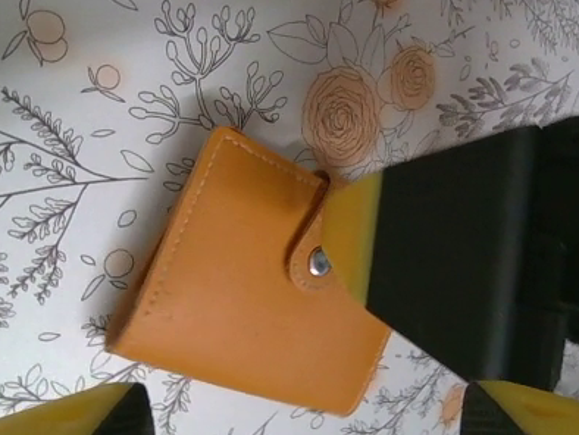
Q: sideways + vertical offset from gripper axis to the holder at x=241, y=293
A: 0.020 m left and 0.035 m down
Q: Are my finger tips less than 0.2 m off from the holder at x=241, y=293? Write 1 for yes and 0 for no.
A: 1
